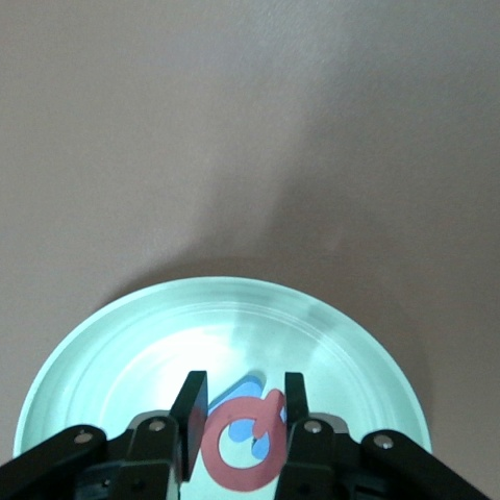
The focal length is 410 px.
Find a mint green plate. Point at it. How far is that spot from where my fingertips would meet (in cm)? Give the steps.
Where the fingertips would meet: at (244, 407), depth ≈ 16.4 cm
Mint green plate: at (122, 367), depth ≈ 20.5 cm
Ahead = object depth − fingertip depth = 20.5 − 16.4 = 4.1 cm
Right of the fingertips ≈ -6.5 cm
Down from the fingertips ≈ -0.5 cm
Straight-line distance = √(ahead² + right² + down²) = √(4.1² + (-6.5)² + (-0.5)²) = 7.7 cm
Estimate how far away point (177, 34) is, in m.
0.191
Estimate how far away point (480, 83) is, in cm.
19.3
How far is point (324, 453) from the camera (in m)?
0.103
